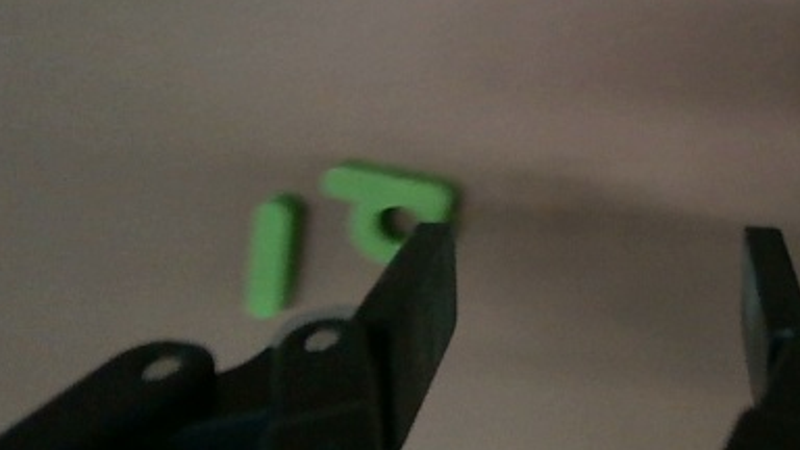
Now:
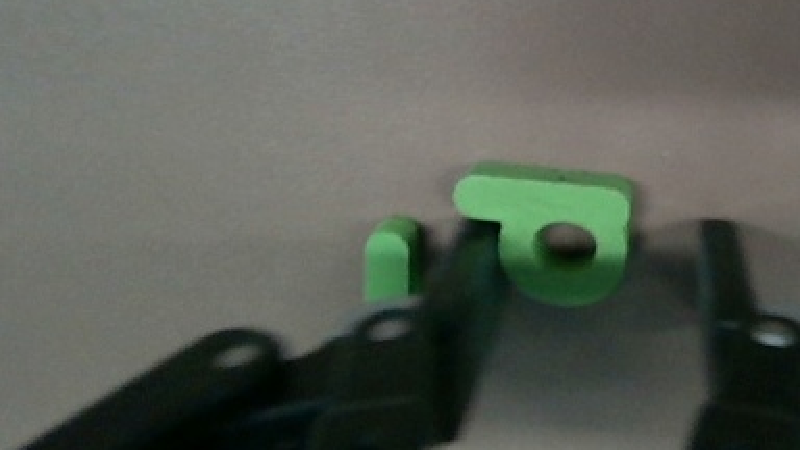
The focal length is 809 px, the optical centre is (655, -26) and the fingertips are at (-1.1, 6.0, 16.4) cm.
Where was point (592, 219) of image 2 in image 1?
[421, 206]
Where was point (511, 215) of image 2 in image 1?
[361, 200]
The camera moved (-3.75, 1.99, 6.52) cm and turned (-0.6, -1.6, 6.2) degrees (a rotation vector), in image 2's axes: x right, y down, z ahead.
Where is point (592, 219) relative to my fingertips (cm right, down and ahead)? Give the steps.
Match in image 1: (421, 206)
Lens distortion: small
With the camera's turn undone = (421, 206) rotated by (0.6, 1.6, -6.2) degrees = (472, 218)
Shift in x = 472 - 592 = -120 px
Pixels from centre = 472 - 655 = -183 px
Depth = (focal length * move right - pixels from centre * move ahead) / shift = (809 * (-3.75) - (-183) * 6.52) / (-120) = (-3033.75 - (-1193.16)) / (-120) = -1840.59 / (-120) = 15.3 cm
Right of the camera = (x - centre x) * depth / focal length = (592 - 655) * 15.3 / 809 = -1.2 cm
Down from the camera = (y - centre y) * depth / focal length = (219 - (-26)) * 15.3 / 809 = 4.6 cm
From the fingertips = (right, down, depth) - fingertips = (-1.2, 4.6, 15.3) - (-1.1, 6.0, 16.4) = (-0.1, -1.4, -1.1) cm
Between the fingers? maybe
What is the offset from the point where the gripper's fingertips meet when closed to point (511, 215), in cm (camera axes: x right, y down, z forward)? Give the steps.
Match in image 1: (361, 200)
Lens distortion: small
With the camera's turn undone = (361, 200) rotated by (0.6, 1.6, -6.2) degrees = (412, 218)
Shift in x = 412 - 511 = -99 px
Pixels from centre = 412 - 655 = -243 px
Depth = (focal length * move right - pixels from centre * move ahead) / shift = (809 * (-3.75) - (-243) * 6.52) / (-99) = (-3033.75 - (-1584.36)) / (-99) = -1449.39 / (-99) = 14.6 cm
Right of the camera = (x - centre x) * depth / focal length = (511 - 655) * 14.6 / 809 = -2.6 cm
Down from the camera = (y - centre y) * depth / focal length = (215 - (-26)) * 14.6 / 809 = 4.3 cm
From the fingertips = (right, down, depth) - fingertips = (-2.6, 4.3, 14.6) - (-1.1, 6.0, 16.4) = (-1.5, -1.7, -1.8) cm
Between the fingers? no
